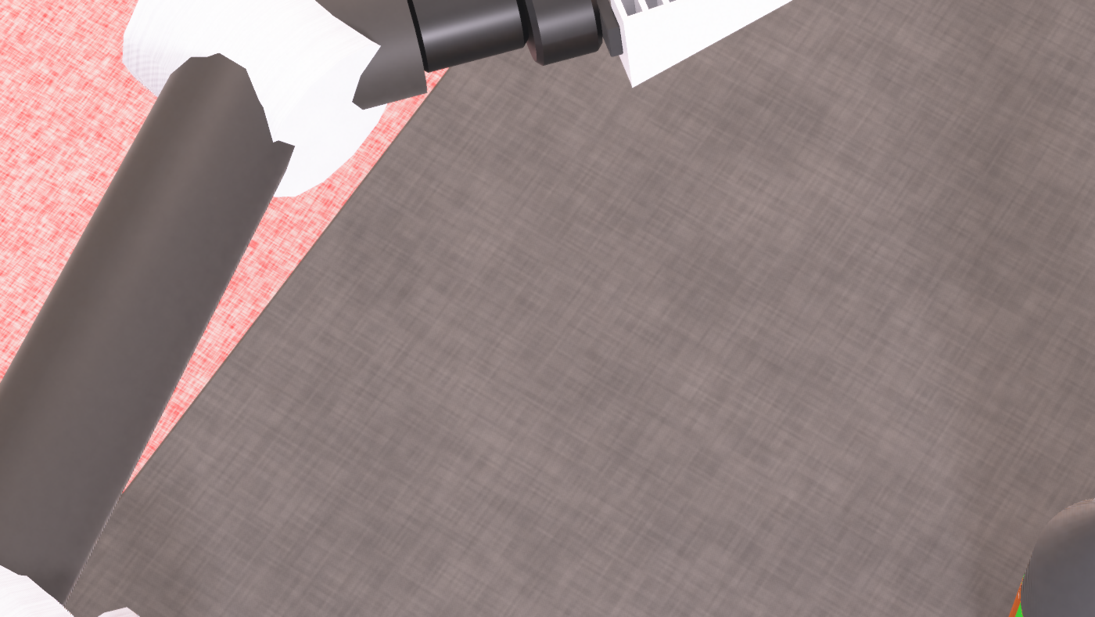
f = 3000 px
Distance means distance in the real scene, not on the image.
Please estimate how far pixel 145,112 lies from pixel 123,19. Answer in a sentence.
The segment joining pixel 145,112 and pixel 123,19 has a length of 0.10 m.
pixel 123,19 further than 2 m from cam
Yes.
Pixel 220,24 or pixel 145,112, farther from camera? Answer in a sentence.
For pixel 220,24 versus pixel 145,112, the deeper object is pixel 145,112.
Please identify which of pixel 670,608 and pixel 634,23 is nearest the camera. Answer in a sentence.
Of pixel 670,608 and pixel 634,23, the camera is closer to pixel 634,23.
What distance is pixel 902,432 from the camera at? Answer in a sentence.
Pixel 902,432 lies at roughly 1.61 m from the camera.
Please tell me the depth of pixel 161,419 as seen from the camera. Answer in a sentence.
The camera sees pixel 161,419 at a depth of 2.43 m.
